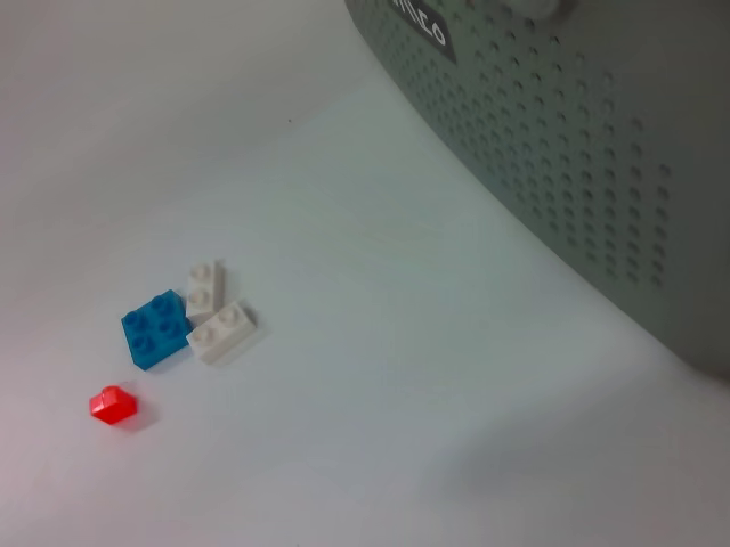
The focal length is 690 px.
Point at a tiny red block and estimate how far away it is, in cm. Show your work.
Pixel: (112, 403)
Endpoints: (104, 388), (119, 419)
Apparent span = √((119 - 104)² + (419 - 388)²) = 34 px
Physical span ≈ 1.8 cm
Distance from the camera = focal length × physical span / apparent span = 690 × 1.8 / 34 = 36.5 cm
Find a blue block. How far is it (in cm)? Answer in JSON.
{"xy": [155, 328], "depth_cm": 35.5}
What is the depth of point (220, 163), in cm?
41.3
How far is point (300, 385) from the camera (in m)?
0.324
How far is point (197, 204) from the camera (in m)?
0.403
